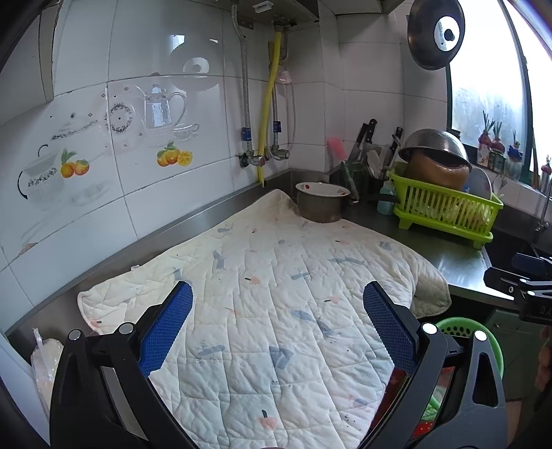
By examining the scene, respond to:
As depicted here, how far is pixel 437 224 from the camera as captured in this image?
20.88 inches

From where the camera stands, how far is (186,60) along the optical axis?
1.214 ft

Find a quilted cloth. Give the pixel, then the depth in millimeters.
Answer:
[276, 283], 446 millimeters

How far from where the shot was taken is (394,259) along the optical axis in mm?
474

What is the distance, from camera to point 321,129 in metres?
0.725

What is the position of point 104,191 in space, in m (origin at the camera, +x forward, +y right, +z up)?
(0.316, -0.347, 0.065)

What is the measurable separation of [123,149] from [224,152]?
297mm

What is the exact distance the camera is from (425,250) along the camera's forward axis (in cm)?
51.6

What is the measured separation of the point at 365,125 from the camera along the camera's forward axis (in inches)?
31.72

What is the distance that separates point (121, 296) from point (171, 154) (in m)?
0.339

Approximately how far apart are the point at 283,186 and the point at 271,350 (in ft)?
2.082

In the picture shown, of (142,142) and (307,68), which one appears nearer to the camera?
(142,142)

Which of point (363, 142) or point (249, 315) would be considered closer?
point (249, 315)

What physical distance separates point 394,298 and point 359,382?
0.654 ft

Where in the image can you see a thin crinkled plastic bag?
[43,359]

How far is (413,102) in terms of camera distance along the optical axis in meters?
0.644

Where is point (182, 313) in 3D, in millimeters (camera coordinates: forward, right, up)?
(98, -50, -47)

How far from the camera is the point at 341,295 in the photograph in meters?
0.404

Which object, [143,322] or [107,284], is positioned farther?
[107,284]
